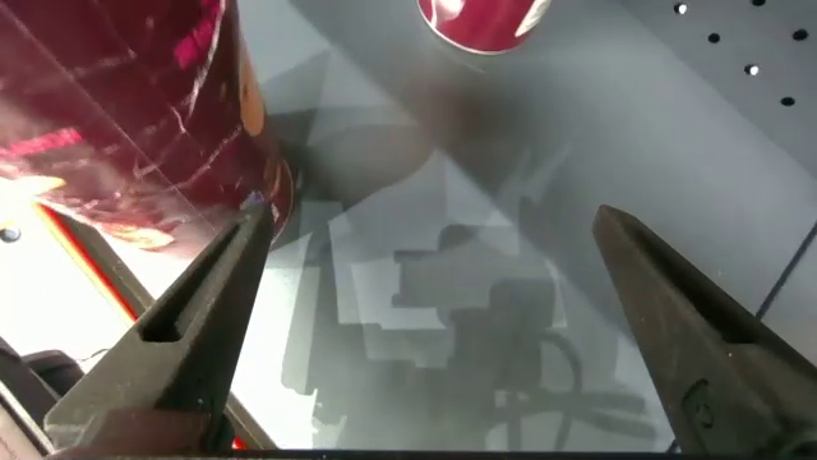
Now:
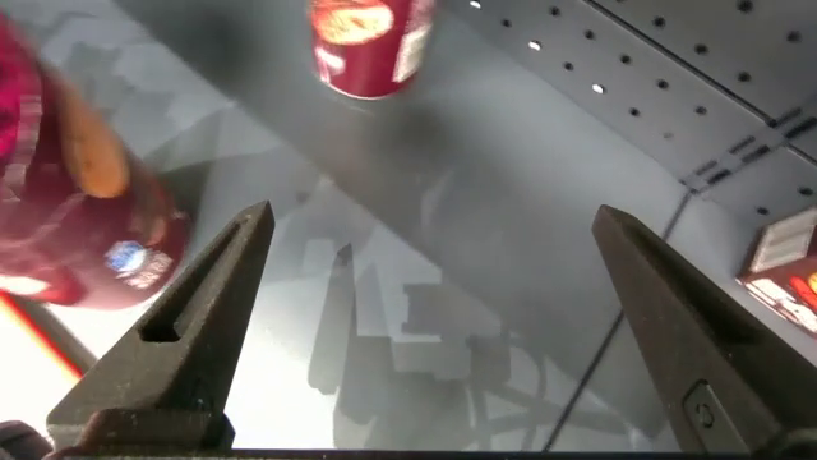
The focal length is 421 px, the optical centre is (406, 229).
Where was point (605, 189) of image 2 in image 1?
[738, 187]
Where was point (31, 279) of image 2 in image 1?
[160, 232]
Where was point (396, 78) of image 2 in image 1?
[516, 31]
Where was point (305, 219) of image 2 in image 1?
[411, 184]
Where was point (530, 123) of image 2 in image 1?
[658, 102]
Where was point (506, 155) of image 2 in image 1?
[630, 136]
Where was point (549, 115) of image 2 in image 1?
[680, 95]
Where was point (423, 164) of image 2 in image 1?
[540, 136]
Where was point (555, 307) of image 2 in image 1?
hidden
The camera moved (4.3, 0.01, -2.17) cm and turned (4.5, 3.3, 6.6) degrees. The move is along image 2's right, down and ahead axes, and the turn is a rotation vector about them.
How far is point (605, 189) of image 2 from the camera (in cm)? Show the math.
Match in image 1: (738, 187)
Lens distortion: small
Corrected for the turn = (738, 187) rotated by (-4.5, -3.3, -6.6) degrees = (693, 187)
Shift in x = 693 - 605 = 88 px
Pixels from centre = 693 - 406 = 287 px
Depth = (focal length × move right - pixels from centre × move ahead) / shift = (421 × 4.3 - 287 × (-2.17)) / 88 = (1810.3 - (-622.79)) / 88 = 2433.09 / 88 = 27.6 cm
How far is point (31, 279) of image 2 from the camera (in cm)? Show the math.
Match in image 1: (160, 232)
Lens distortion: small
Corrected for the turn = (160, 232) rotated by (-4.5, -3.3, -6.6) degrees = (129, 297)
Shift in x = 129 - 31 = 98 px
Pixels from centre = 129 - 406 = -277 px
Depth = (focal length × move right - pixels from centre × move ahead) / shift = (421 × 4.3 - (-277) × (-2.17)) / 98 = (1810.3 - 601.09) / 98 = 1209.21 / 98 = 12.3 cm
